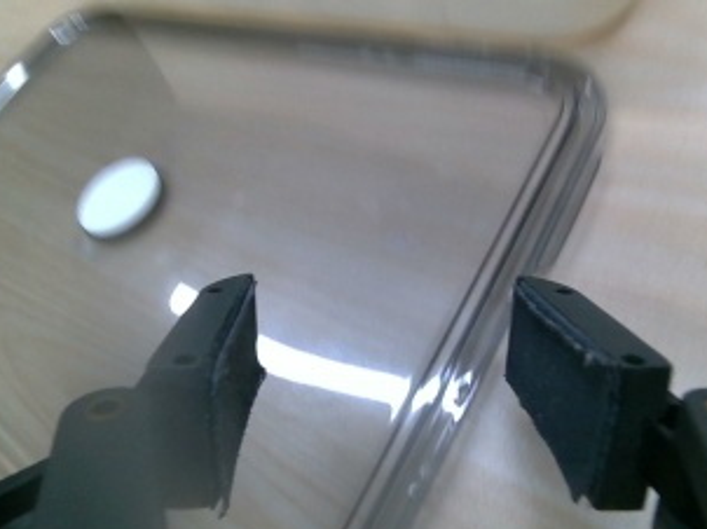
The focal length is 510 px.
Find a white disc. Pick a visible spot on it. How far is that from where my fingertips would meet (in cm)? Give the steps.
Where the fingertips would meet: pixel (378, 310), depth ≈ 11.2 cm
White disc: pixel (120, 197), depth ≈ 20.0 cm
Ahead = object depth − fingertip depth = 20.0 − 11.2 = 8.8 cm
Right of the fingertips ≈ -9.5 cm
Down from the fingertips ≈ -3.9 cm
Straight-line distance = √(ahead² + right² + down²) = √(8.8² + (-9.5)² + (-3.9)²) = 13.5 cm
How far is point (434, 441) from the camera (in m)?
0.12
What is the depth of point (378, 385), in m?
0.13
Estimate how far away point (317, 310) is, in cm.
14.9
